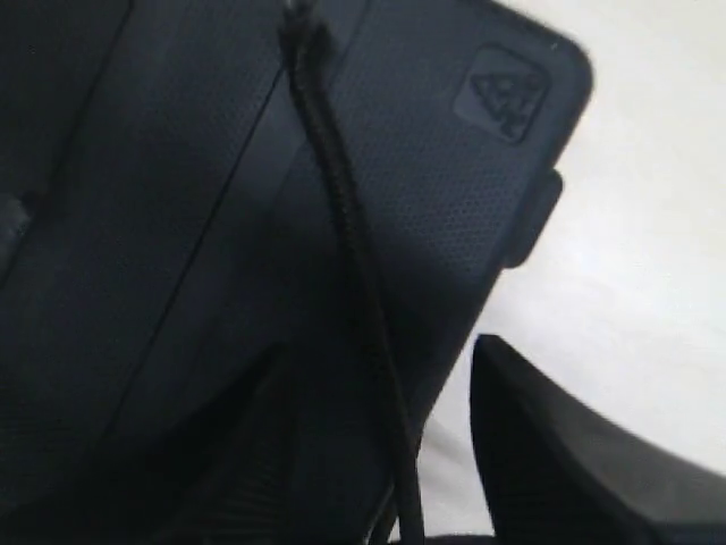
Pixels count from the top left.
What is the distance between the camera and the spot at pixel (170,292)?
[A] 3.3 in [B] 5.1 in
[B] 5.1 in
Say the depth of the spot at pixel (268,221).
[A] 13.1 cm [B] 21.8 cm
[A] 13.1 cm
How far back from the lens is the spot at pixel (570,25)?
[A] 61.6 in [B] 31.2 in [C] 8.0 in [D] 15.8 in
[C] 8.0 in
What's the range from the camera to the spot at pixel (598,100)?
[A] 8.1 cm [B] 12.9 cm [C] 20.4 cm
[C] 20.4 cm
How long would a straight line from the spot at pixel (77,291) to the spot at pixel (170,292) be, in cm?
2.1 cm
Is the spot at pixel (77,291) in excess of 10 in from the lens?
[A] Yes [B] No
[B] No
